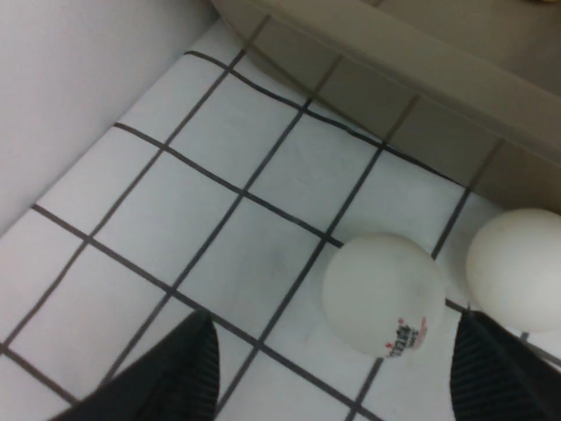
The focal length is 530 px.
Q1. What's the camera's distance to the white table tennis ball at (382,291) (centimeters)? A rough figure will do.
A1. 16 cm from the camera.

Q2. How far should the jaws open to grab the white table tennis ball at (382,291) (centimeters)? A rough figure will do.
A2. Just about 4 cm.

